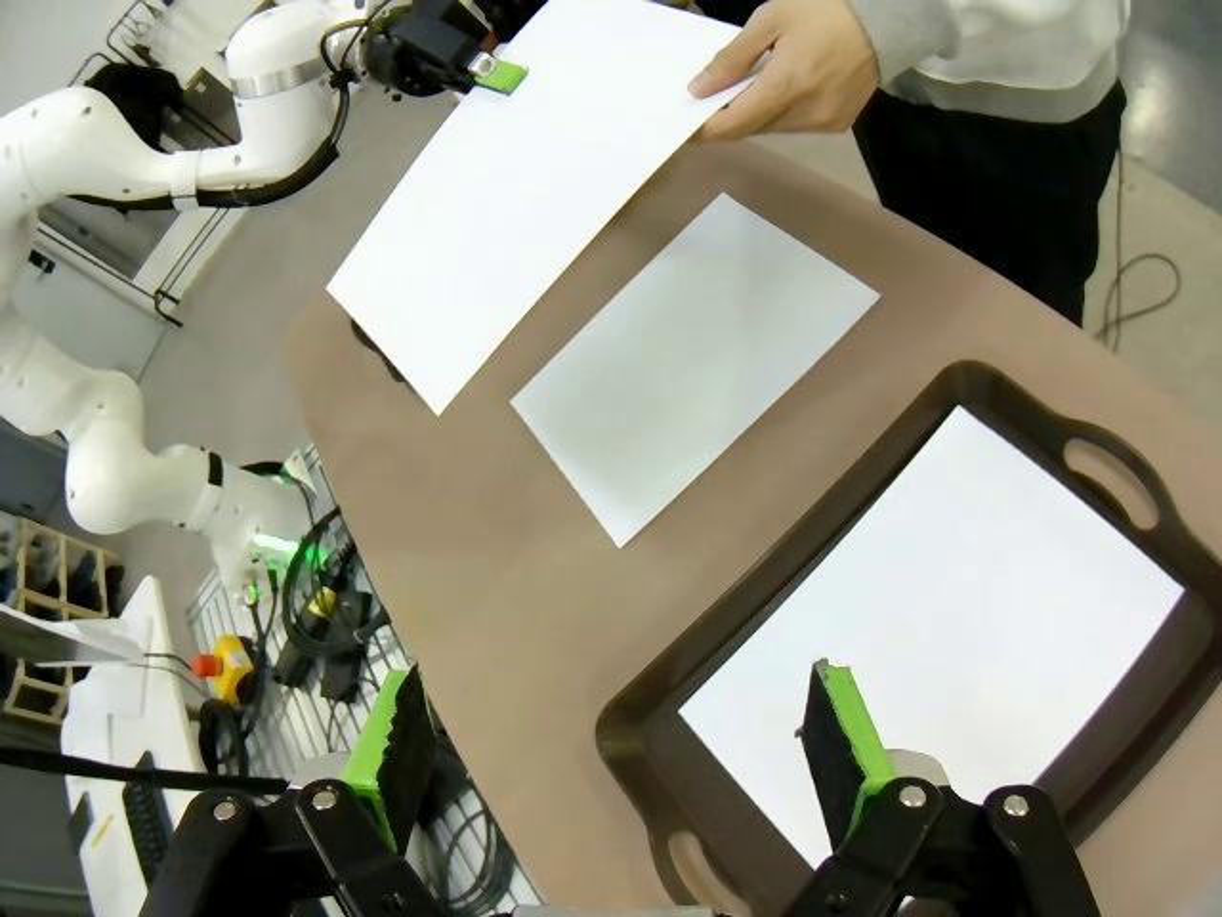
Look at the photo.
Question: how long is the sheet at pixel column 736, row 306 actually, not in the image
Answer: 29.5 centimetres.

Question: Report the depth value at the sheet at pixel column 736, row 306.
Answer: 58.3 centimetres.

Question: Report the depth value at the tray.
Answer: 45.4 centimetres.

